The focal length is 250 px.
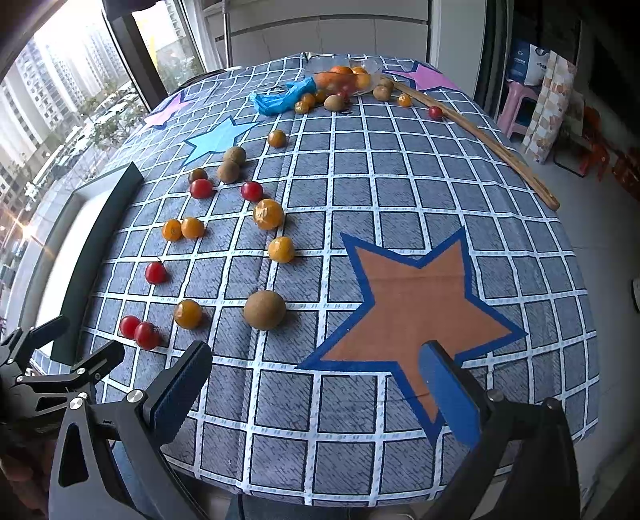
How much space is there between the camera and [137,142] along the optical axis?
1.232ft

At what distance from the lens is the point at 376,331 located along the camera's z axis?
15.2 centimetres

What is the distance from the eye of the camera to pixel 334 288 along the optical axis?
0.557 ft

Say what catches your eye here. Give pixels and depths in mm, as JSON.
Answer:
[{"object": "brown round fruit", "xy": [264, 309], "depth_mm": 149}, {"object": "crumpled blue bag", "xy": [282, 98], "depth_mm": 279}, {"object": "long wooden stick", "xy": [484, 140], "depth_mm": 226}, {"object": "orange star", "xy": [412, 304], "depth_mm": 156}]

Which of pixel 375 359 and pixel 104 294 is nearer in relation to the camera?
pixel 375 359

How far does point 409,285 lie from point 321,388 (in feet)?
0.299

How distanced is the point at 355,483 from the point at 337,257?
0.156 meters

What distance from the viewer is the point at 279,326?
0.161 metres

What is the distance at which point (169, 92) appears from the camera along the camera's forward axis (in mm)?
784

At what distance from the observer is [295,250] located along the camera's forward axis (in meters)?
0.189

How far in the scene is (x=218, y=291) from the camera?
18.0 cm

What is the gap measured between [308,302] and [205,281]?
0.087 metres

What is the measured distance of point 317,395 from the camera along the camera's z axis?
0.448 feet

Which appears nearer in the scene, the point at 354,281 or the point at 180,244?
the point at 354,281

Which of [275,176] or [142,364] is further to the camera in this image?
[275,176]

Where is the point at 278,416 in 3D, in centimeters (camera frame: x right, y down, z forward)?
(-2.2, 8.8, 13.2)

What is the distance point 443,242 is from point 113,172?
459 millimetres

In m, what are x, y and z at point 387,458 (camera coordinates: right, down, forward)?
(0.043, 0.109, 0.110)
